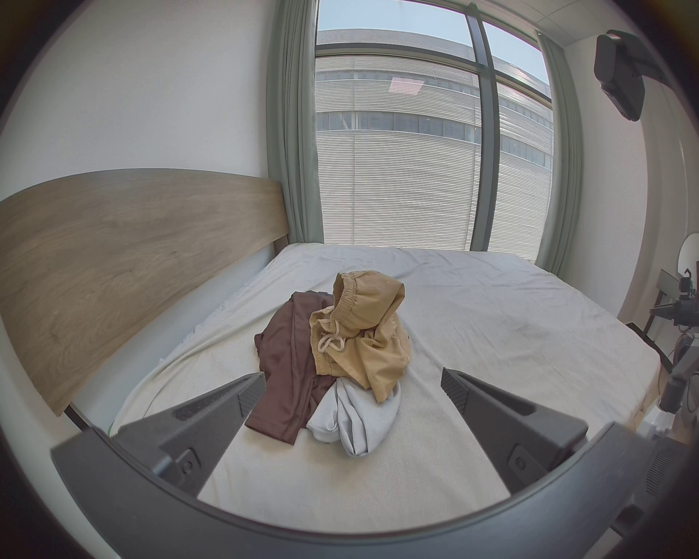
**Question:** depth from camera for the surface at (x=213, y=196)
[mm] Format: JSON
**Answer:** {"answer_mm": 595}

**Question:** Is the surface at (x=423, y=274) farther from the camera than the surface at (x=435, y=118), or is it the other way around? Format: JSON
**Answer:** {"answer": "surface at (x=435, y=118)"}

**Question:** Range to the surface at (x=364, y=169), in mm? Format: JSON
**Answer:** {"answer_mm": 1334}

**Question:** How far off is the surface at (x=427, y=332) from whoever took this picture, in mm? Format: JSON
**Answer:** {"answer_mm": 513}

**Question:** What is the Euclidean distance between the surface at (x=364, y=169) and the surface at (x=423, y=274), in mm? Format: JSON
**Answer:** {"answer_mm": 978}

